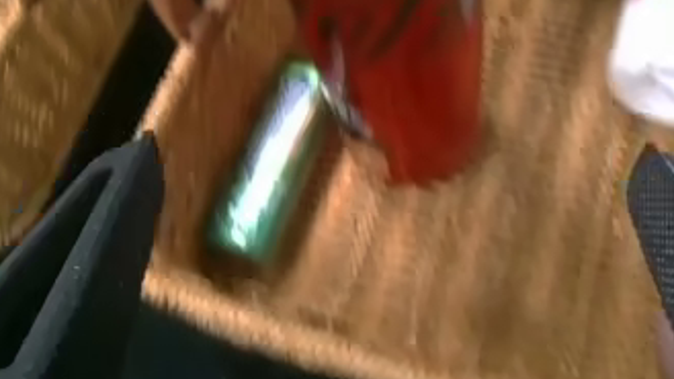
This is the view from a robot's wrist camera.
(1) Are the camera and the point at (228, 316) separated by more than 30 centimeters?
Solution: no
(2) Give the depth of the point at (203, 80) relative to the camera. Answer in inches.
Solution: 9.5 inches
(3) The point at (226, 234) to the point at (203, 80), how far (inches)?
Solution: 2.3 inches
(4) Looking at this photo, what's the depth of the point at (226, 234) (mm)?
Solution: 252 millimeters
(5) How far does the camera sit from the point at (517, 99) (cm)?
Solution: 27.4 centimeters
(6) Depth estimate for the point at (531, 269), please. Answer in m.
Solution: 0.249 meters
